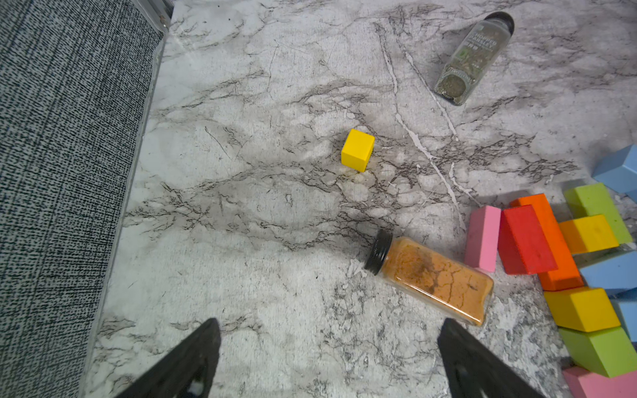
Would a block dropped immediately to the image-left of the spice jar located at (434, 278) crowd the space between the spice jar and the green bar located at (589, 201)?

No.

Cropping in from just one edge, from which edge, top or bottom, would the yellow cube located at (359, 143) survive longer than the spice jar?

Bottom.

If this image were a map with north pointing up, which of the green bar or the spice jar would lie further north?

The green bar.

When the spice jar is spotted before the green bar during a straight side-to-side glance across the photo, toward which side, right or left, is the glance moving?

Right.

